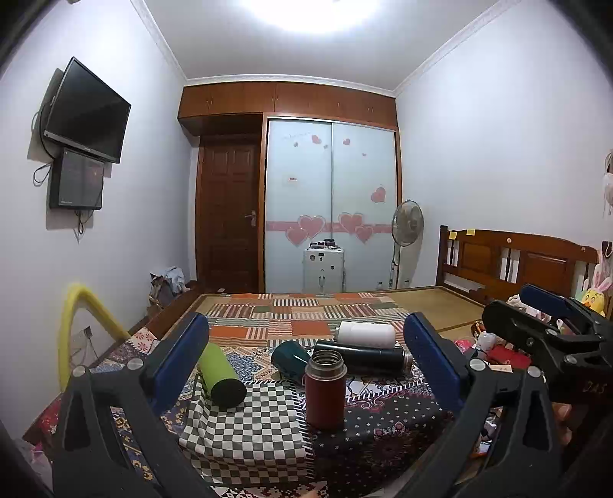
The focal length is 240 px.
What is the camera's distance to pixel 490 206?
3.934 feet

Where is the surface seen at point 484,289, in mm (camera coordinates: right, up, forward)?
(1205, -288, 1246)

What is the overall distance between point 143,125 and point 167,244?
4.085ft

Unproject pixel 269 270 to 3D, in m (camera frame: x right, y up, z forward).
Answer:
(-0.384, -0.250, 2.419)

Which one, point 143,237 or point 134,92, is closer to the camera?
point 134,92

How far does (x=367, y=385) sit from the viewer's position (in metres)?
0.39

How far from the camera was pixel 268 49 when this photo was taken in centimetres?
163.3

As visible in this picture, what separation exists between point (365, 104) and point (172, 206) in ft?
8.10

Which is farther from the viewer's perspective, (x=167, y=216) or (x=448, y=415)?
(x=167, y=216)

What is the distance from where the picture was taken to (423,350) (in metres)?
0.09

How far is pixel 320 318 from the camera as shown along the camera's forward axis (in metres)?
1.21

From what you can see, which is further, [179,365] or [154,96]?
[154,96]

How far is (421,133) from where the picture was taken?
6.405 ft

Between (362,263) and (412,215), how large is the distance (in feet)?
2.61

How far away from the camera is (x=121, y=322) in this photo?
1.21 metres

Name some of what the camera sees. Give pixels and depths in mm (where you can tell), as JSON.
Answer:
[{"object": "green bottle", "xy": [221, 374], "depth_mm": 333}, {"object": "dark teal cup", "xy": [290, 358], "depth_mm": 411}, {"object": "yellow foam tube", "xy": [65, 325]}, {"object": "white cup", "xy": [365, 332], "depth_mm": 486}, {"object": "striped quilt", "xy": [299, 310], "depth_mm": 1312}, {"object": "black flask", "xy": [360, 356], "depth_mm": 422}]

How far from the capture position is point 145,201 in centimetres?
165.2

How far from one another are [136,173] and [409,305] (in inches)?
87.23
